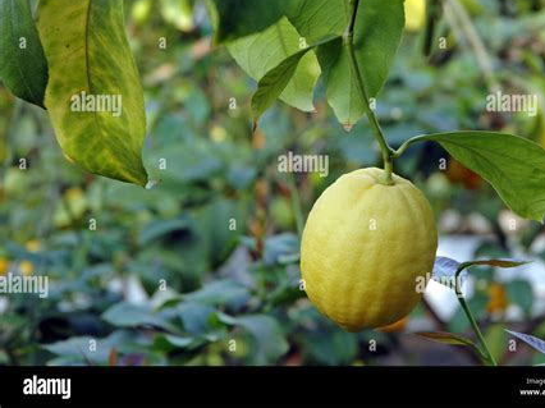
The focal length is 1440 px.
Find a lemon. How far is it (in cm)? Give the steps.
Position in the image: (367, 250)
Opposite edges: (351, 330), (383, 172)
Apparent size = √((383 − 351)² + (330 − 172)²) = 161 px
Real size ≈ 8.6 cm
Distance = focal length × real size ÷ apparent size = 1440 × 8.6 ÷ 161 = 76.9 cm
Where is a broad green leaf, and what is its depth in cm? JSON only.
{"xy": [509, 168], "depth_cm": 78.1}
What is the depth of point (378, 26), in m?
0.843
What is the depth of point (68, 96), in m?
0.817
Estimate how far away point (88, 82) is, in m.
0.810
